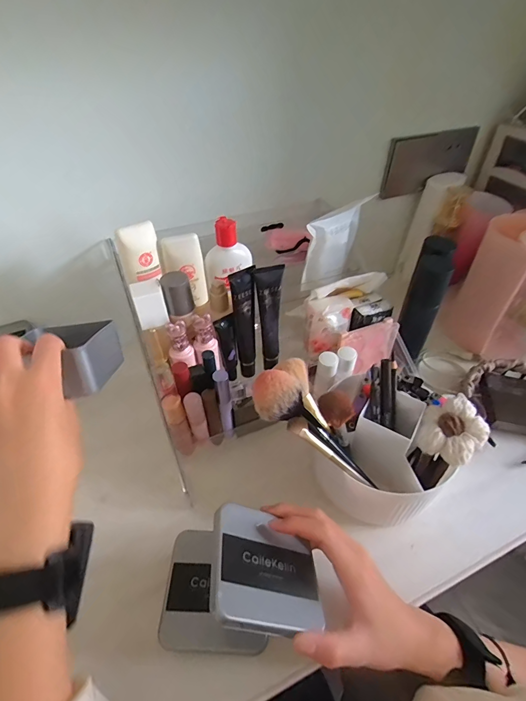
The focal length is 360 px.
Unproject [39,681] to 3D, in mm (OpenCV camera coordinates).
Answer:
(-130, 193, 212)

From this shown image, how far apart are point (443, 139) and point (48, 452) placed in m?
0.677

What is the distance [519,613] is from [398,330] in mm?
1065

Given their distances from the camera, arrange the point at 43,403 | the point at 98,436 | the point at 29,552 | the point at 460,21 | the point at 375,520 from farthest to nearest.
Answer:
the point at 460,21 > the point at 98,436 > the point at 375,520 > the point at 43,403 > the point at 29,552

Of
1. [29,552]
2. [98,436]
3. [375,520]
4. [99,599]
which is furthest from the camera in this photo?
[98,436]

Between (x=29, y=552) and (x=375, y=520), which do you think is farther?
(x=375, y=520)

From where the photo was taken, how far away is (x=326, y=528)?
28.7 cm

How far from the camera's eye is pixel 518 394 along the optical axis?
481 mm

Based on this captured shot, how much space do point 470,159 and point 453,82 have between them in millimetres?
223

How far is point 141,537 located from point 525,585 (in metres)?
1.211

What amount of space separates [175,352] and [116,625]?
0.252m

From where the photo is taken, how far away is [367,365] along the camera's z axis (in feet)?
1.571

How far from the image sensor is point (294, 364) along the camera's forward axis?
33.7 cm

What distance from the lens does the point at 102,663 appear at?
29.8 centimetres

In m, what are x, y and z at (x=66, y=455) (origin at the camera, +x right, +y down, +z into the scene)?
(-0.141, 0.075, 0.261)

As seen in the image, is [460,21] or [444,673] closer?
[444,673]

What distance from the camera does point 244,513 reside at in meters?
0.303

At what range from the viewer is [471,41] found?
0.594 meters

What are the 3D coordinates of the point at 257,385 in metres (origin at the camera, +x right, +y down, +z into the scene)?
(-0.005, 0.031, 0.318)

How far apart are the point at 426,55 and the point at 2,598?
38.66 inches

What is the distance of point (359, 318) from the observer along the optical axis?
0.448 meters

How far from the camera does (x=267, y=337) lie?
43.0cm

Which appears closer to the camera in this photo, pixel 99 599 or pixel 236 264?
pixel 99 599
